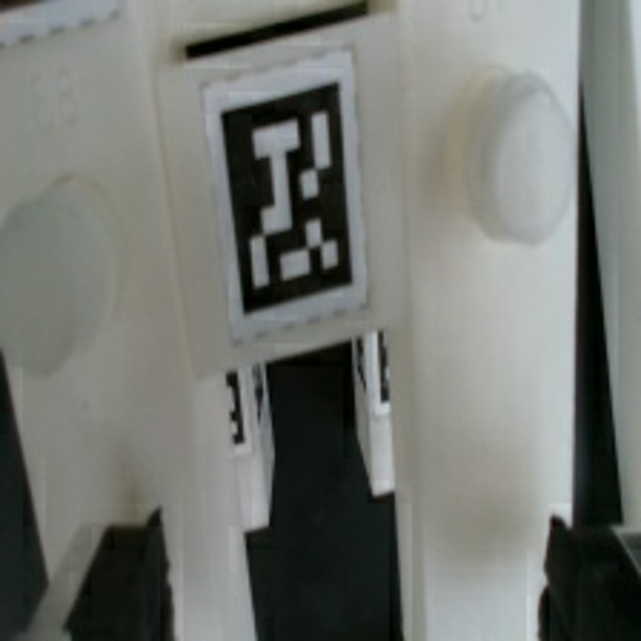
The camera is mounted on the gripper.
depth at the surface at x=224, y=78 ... 7.4 cm
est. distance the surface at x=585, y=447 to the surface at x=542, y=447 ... 13.9 cm
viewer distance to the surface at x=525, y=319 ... 8.3 cm
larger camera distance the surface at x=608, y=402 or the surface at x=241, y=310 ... the surface at x=608, y=402
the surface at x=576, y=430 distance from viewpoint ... 20.2 cm
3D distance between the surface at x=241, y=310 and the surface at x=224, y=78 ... 2.2 cm
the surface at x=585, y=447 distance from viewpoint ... 20.4 cm
